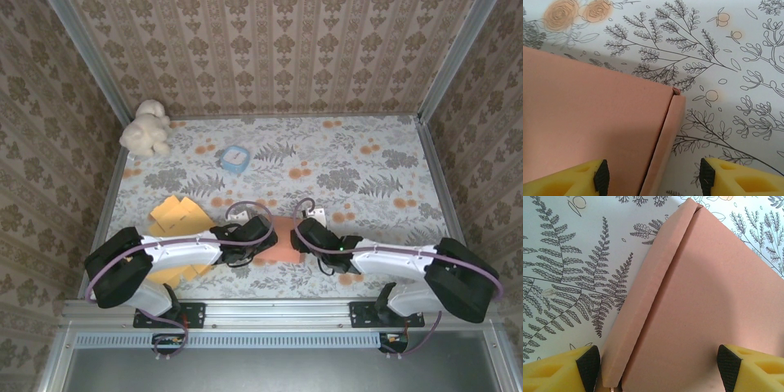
Q1. Work out how the tool tip must move in its own frame to touch the paper box near 577,119.
(A) 4.7 centimeters to the left, then 0.8 centimeters up, then 3.0 centimeters forward
(B) 4.7 centimeters to the right, then 0.8 centimeters up, then 3.0 centimeters forward
A1. (A) 4.7 centimeters to the left, then 0.8 centimeters up, then 3.0 centimeters forward

